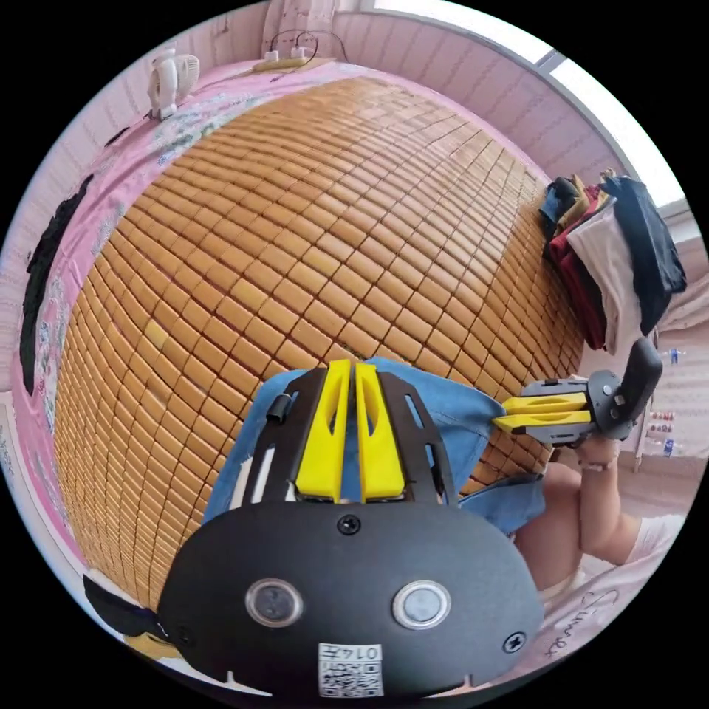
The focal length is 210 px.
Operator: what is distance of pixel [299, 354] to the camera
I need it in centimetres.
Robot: approximately 21.2 centimetres
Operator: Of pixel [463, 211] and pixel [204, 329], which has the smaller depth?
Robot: pixel [204, 329]
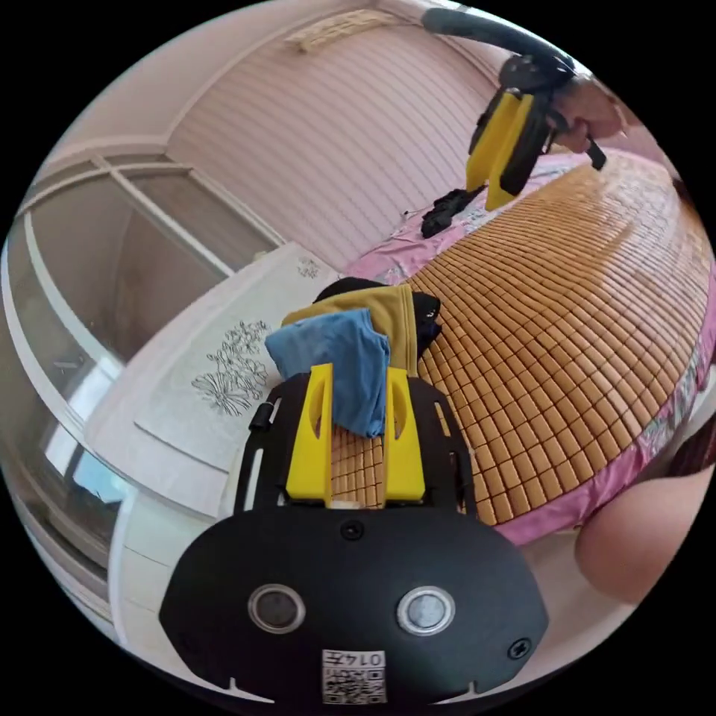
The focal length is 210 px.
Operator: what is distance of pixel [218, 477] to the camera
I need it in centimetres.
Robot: approximately 47.2 centimetres
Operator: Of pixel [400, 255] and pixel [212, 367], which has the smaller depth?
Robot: pixel [212, 367]
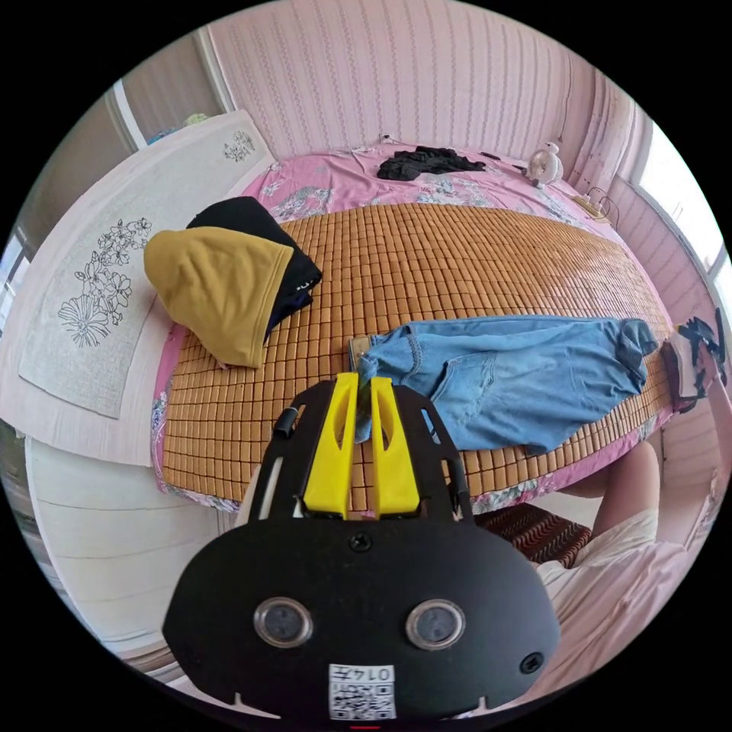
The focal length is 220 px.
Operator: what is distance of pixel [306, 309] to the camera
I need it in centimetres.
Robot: approximately 60.9 centimetres
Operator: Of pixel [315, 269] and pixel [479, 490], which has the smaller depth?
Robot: pixel [479, 490]
